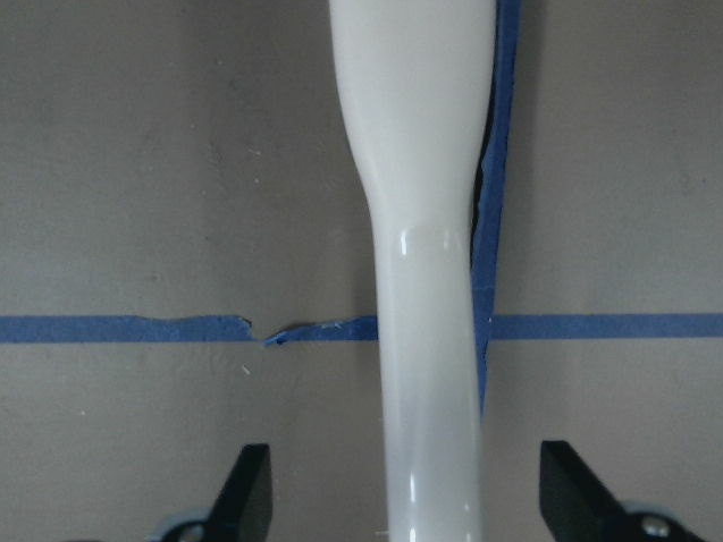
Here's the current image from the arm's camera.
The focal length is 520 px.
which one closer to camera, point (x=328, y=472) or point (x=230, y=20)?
Point (x=230, y=20).
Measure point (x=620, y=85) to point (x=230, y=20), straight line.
Approximately 12.9 cm.
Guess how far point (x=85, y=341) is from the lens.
Approximately 18.6 cm.
